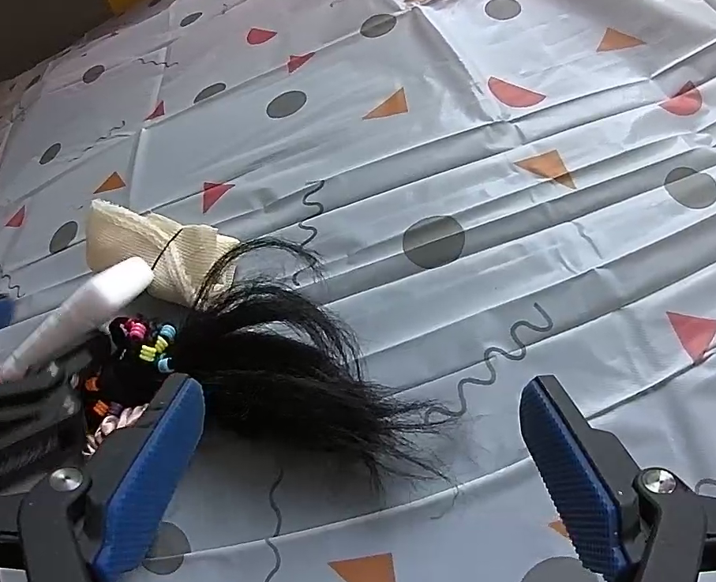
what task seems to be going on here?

the gripper seems to be reaching toward the black hair and the items around it, maybe to pick something up.

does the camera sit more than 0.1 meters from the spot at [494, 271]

yes

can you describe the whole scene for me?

a white cloth printed with circles, triangles, half circles and squiggles covers the surface, with visible creases running across it. on the left there's a pile with long black hair, small colorful bands, a cream cloth, a white object and something dark. two gripper fingers with blue ridged pads come in from the bottom of the view.

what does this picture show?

a gripper with blue pads is over a patterned tablecloth, next to a bunch of black hair, some colorful bands, a folded cream cloth and a white object.

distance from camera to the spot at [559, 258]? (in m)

approx. 0.207 meters

